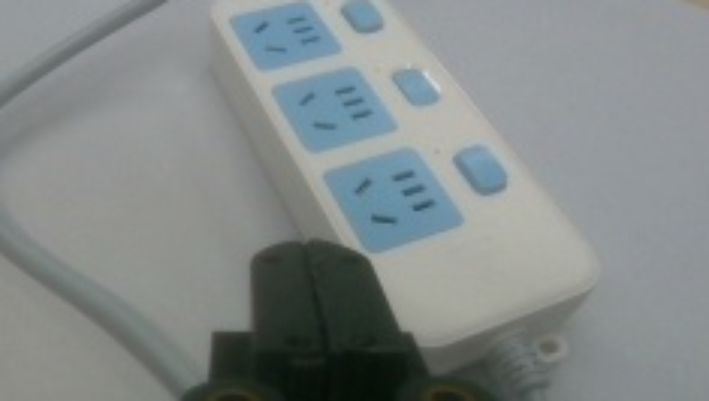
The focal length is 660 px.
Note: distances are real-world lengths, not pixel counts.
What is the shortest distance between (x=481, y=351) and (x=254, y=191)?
97 mm

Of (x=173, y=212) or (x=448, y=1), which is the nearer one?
(x=173, y=212)

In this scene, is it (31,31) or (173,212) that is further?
(31,31)

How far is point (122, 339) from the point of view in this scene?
19.5 cm

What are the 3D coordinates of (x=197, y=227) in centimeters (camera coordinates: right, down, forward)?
(-5.5, 0.9, 22.6)

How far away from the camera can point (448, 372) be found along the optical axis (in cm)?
20.0

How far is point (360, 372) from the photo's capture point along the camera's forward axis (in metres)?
0.08

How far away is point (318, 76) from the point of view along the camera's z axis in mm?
239

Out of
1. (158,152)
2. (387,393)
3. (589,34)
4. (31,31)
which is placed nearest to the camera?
(387,393)

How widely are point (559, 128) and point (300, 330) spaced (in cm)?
22.2

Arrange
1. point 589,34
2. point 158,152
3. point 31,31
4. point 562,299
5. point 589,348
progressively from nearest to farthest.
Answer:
point 562,299
point 589,348
point 158,152
point 31,31
point 589,34

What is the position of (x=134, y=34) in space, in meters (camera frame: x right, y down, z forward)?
(-0.097, -0.073, 0.283)

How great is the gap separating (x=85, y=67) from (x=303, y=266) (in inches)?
7.61

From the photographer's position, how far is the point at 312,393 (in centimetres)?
8.2

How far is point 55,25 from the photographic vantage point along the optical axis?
0.917 ft

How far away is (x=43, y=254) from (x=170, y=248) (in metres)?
0.04

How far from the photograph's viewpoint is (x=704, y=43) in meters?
0.33

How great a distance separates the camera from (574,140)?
0.28 m

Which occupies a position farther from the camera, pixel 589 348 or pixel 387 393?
pixel 589 348

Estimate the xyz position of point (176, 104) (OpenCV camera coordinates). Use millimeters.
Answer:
(-72, -39, 261)

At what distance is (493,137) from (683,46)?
14.8 centimetres

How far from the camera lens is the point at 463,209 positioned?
212mm

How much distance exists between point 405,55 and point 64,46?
131 millimetres
